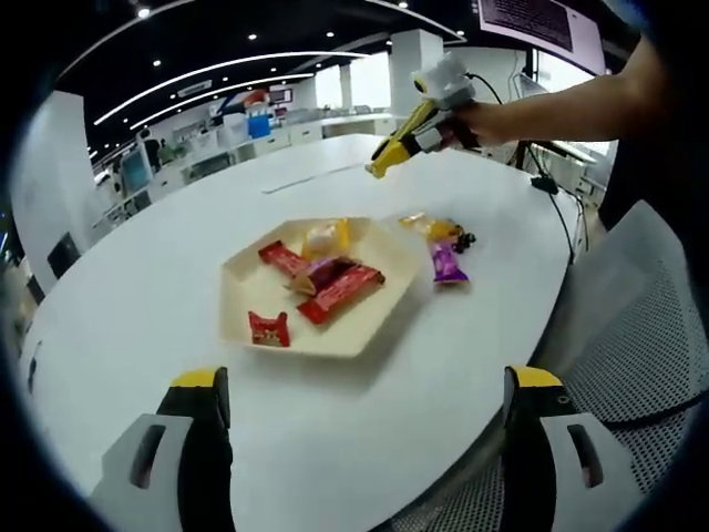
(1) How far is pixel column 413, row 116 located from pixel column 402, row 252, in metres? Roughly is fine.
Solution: Around 0.21 metres, point to point.
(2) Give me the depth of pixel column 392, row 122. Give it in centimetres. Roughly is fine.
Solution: 283 centimetres.
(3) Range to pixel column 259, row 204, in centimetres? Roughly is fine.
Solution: Close to 46 centimetres.
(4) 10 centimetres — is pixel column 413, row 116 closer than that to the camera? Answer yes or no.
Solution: No.
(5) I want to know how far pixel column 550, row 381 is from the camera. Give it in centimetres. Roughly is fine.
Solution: About 7 centimetres.
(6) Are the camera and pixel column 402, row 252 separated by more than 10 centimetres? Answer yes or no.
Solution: Yes.
